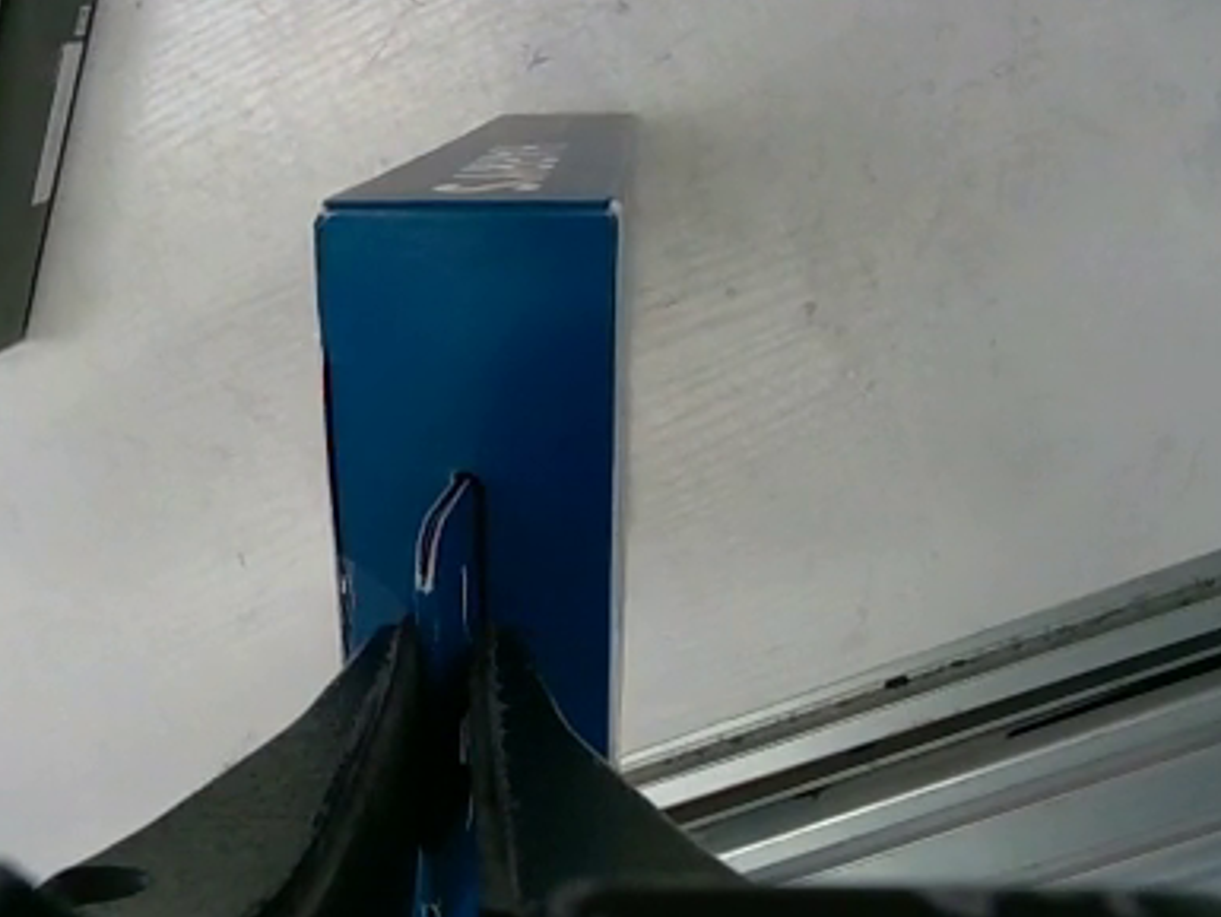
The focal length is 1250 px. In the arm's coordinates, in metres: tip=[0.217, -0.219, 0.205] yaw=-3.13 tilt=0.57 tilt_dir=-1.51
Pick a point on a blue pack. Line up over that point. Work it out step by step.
Blue pack: pixel (499, 360)
Going straight down, the gripper lands at: (461, 614)
Error right in the picture ≈ 0.005 m
Error up in the picture ≈ 0.032 m
Picture right, in the arm's axes = (cos(yaw), sin(yaw)) = (cos(-3.13), sin(-3.13)) = (-1.000, -0.012)
Picture up, in the arm's axes = (-sin(yaw), cos(yaw)) = (0.012, -1.000)
Move = error right × picture right + error up × picture up = 0.005 × (-1.000, -0.012) + 0.032 × (0.012, -1.000) = (-0.005, -0.032) m
New position = tip + move = (0.217, -0.219) + (-0.005, -0.032) = (0.212, -0.251) m
Length of the move = √((-0.005)² + (-0.032)²) = 0.032 m
Lined up already (within 0.02 m)? 0.032 ≥ 0.02, so no
